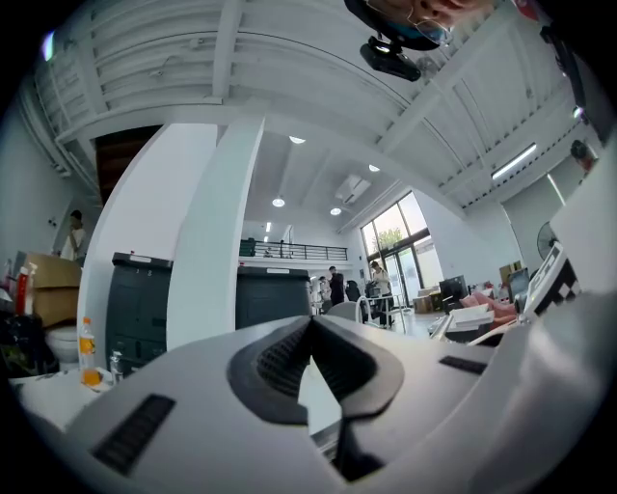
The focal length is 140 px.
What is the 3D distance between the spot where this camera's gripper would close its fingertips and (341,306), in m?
0.987

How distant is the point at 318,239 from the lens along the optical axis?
21.760 ft

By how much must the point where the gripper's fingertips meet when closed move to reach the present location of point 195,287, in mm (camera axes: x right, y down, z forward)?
(-380, 80, 286)

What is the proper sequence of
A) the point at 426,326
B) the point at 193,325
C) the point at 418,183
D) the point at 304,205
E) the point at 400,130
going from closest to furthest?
the point at 193,325, the point at 400,130, the point at 418,183, the point at 426,326, the point at 304,205

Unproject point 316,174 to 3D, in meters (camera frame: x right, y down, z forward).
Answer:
(0.280, -2.663, 5.046)

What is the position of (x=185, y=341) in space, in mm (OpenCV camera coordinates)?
(-385, 297, 323)

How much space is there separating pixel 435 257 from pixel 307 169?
5.365m

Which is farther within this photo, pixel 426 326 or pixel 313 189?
pixel 313 189

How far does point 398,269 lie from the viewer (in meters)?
5.065

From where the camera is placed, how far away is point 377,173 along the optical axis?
480.5cm

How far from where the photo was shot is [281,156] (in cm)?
444.1

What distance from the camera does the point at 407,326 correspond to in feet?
8.784

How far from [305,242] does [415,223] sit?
4.467 meters

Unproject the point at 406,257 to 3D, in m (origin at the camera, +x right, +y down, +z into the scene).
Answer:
(3.679, 0.416, 4.911)

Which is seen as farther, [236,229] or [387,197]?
[387,197]

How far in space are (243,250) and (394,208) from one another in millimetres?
6307

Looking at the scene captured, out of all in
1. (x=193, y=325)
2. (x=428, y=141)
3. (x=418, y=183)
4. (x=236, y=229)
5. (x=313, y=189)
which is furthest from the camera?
(x=313, y=189)

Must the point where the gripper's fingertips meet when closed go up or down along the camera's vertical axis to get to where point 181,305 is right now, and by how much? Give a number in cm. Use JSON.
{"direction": "down", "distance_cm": 13.6}

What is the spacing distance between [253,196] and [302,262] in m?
3.514

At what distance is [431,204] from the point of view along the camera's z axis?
387.8cm

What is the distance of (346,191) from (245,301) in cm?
565.6

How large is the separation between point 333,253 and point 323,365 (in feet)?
21.987

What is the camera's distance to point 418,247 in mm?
4510

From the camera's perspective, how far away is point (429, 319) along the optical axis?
8.806 feet

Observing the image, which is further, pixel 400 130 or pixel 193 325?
pixel 400 130

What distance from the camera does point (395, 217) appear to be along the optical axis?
17.331 ft

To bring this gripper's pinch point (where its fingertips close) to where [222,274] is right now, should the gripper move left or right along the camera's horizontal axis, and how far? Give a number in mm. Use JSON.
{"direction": "left", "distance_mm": 302}
